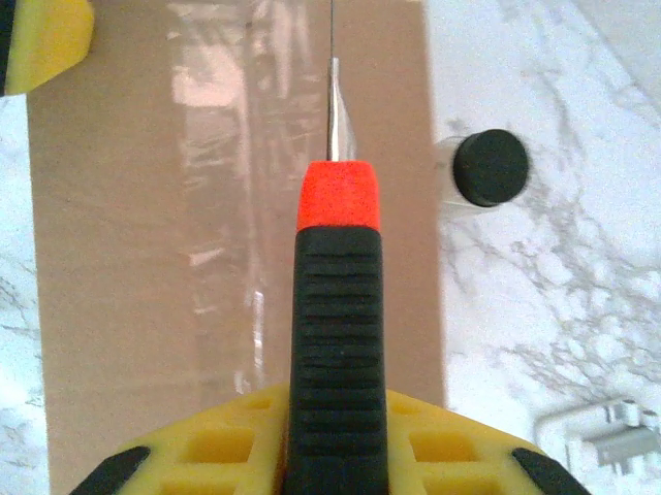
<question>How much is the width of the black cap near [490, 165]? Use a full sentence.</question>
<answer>The physical width of the black cap near [490, 165] comes out to 4.2 centimetres.</answer>
